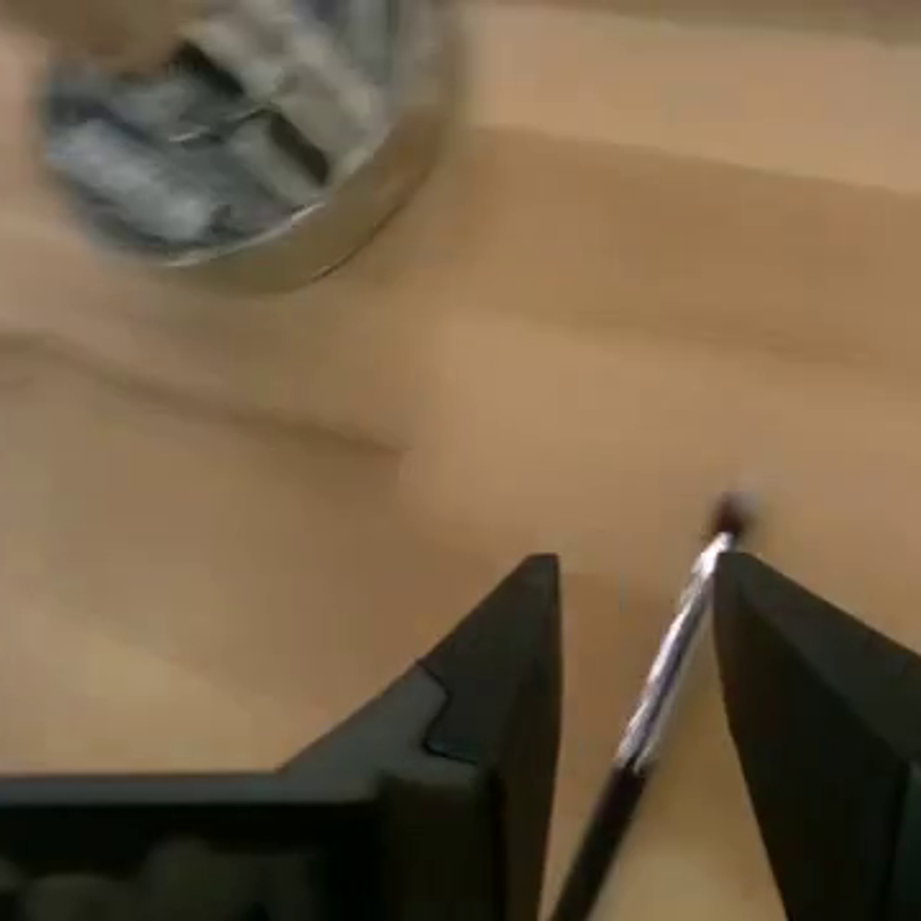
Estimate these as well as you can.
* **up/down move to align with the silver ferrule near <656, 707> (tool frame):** down: 4.0 centimeters
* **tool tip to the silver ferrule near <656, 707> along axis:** 3.0 centimeters
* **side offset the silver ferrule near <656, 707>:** right: 0.5 centimeters
